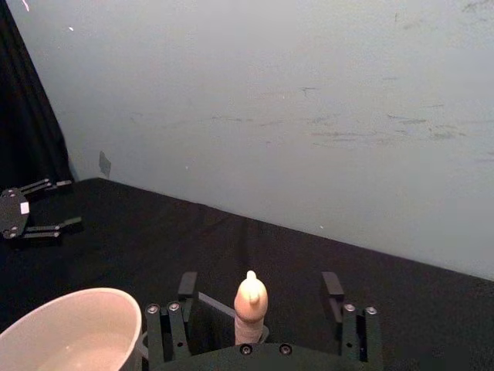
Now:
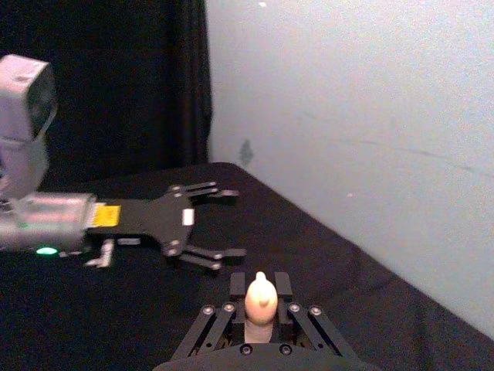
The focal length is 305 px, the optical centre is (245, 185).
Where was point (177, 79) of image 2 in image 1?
[12, 113]
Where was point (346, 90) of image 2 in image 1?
[153, 86]
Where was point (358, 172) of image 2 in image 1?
[184, 147]
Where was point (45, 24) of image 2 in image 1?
out of view
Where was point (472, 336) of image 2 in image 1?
[277, 231]
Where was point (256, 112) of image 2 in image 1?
[99, 124]
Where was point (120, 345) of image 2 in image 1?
out of view
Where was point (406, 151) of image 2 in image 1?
[204, 120]
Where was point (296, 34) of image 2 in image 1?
[105, 49]
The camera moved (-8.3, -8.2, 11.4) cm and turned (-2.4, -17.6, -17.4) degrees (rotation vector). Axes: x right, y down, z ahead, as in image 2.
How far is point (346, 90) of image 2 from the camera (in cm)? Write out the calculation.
Same point in image 1: (153, 86)
Lens distortion: small
Without the rotation = (153, 86) rotated by (2.4, 17.6, 17.4) degrees = (282, 66)
Shift in x = 282 - 346 = -64 px
Pixels from centre = 282 - 245 = 37 px
Depth = (focal length * move right - pixels from centre * move ahead) / shift = (305 * (-8.3) - 37 * 11.4) / (-64) = (-2531.5 - 421.8) / (-64) = -2953.3 / (-64) = 46.1 cm
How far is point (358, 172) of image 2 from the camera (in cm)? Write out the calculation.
Same point in image 1: (184, 147)
Lens distortion: small
Without the rotation = (184, 147) rotated by (2.4, 17.6, 17.4) degrees = (293, 132)
Shift in x = 293 - 358 = -65 px
Pixels from centre = 293 - 245 = 48 px
Depth = (focal length * move right - pixels from centre * move ahead) / shift = (305 * (-8.3) - 48 * 11.4) / (-65) = (-2531.5 - 547.2) / (-65) = -3078.7 / (-65) = 47.4 cm
